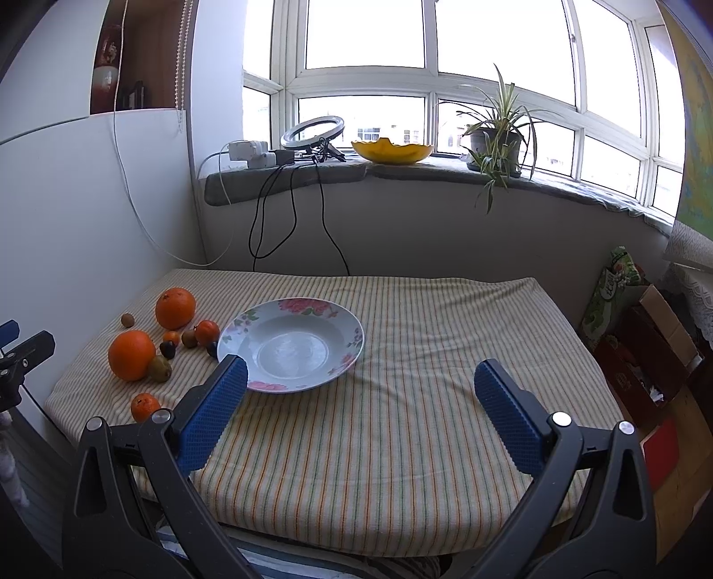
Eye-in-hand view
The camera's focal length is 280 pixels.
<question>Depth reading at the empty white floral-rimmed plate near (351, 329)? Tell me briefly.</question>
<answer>340 millimetres from the camera.</answer>
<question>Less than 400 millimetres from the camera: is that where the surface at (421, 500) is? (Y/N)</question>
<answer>Y.</answer>
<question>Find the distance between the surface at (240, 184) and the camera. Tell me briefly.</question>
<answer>597 millimetres from the camera.</answer>
